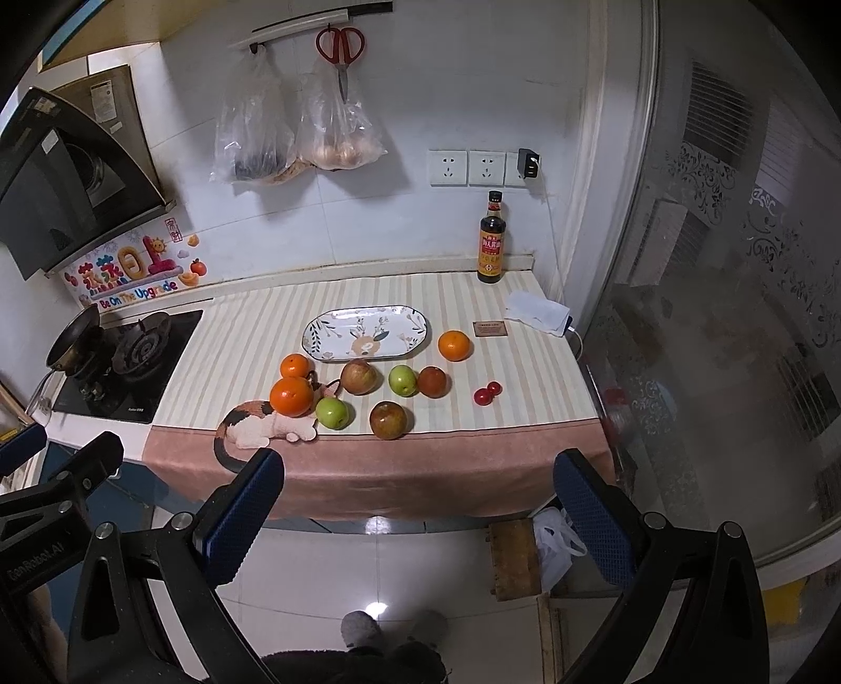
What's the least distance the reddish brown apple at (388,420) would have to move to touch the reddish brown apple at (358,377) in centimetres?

6.1 centimeters

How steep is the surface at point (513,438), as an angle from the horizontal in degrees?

0°

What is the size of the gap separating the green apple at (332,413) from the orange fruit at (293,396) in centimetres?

2.4 centimeters

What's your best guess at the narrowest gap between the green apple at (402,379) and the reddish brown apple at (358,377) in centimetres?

2.7 centimeters

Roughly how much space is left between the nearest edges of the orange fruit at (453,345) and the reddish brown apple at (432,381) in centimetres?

6.0 centimeters

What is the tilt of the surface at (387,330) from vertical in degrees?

89°

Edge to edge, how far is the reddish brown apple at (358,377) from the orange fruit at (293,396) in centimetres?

5.5 centimeters

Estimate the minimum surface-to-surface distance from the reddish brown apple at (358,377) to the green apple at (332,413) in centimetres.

3.5 centimeters

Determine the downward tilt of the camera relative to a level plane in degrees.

47°

